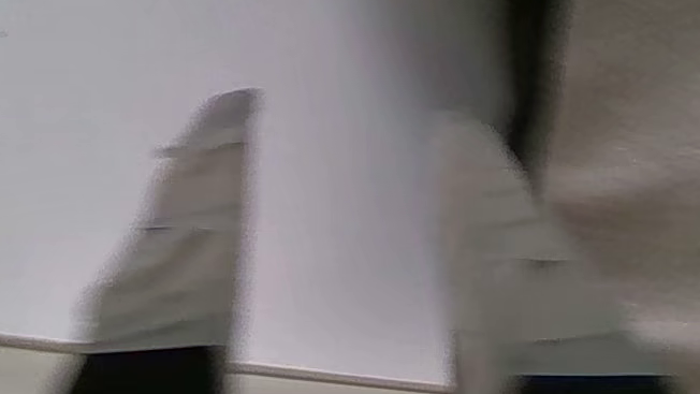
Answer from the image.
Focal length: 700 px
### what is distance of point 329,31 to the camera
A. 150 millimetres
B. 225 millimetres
B

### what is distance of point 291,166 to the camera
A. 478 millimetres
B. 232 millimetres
B

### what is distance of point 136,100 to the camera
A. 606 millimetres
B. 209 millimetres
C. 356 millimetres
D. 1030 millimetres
B

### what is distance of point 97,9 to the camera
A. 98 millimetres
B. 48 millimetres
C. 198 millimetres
C

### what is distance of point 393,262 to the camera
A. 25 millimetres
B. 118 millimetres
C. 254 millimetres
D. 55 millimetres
C

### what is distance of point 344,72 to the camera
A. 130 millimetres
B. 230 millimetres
B

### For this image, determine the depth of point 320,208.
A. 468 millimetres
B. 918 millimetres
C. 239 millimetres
C

